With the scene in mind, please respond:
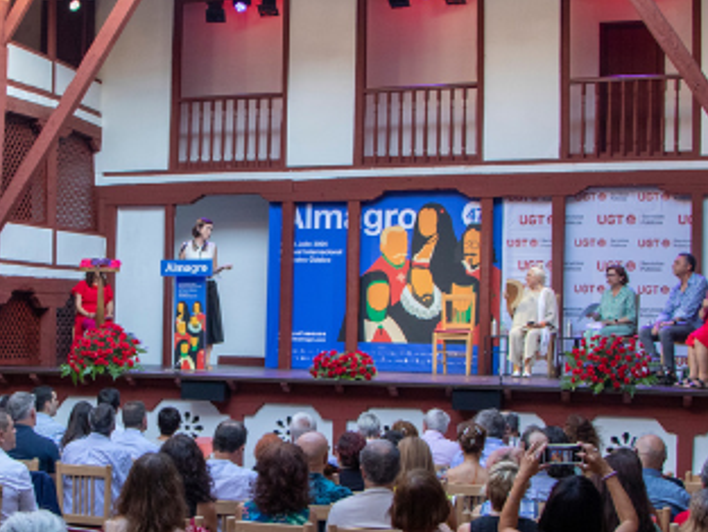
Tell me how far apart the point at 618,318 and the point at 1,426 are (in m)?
7.88

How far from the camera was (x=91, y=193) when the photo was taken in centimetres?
1677

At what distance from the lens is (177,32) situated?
16778mm

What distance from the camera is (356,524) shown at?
497 centimetres

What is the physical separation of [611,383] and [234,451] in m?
5.75

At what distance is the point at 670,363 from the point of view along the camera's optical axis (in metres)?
11.6

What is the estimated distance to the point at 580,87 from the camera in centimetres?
1572

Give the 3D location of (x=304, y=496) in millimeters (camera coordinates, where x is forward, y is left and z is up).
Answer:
(4997, 212, -979)

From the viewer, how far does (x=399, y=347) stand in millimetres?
15528

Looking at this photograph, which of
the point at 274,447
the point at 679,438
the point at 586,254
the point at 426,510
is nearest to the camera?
the point at 426,510

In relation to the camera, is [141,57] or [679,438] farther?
[141,57]

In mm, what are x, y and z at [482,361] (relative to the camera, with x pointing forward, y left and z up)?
(15083, -1599, -1198)

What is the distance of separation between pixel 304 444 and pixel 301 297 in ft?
31.9

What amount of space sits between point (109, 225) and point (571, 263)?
6382mm

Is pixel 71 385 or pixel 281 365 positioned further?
pixel 281 365

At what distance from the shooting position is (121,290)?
1675 centimetres

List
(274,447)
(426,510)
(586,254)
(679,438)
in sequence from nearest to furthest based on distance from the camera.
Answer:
1. (426,510)
2. (274,447)
3. (679,438)
4. (586,254)

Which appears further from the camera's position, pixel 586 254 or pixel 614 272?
pixel 586 254

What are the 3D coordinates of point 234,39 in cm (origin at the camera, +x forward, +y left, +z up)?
(1728, 175, 328)

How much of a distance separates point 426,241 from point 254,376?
4163mm

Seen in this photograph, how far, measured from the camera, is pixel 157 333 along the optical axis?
54.6ft

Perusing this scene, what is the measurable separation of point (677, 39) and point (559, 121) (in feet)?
10.3

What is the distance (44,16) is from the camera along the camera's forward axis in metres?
16.3
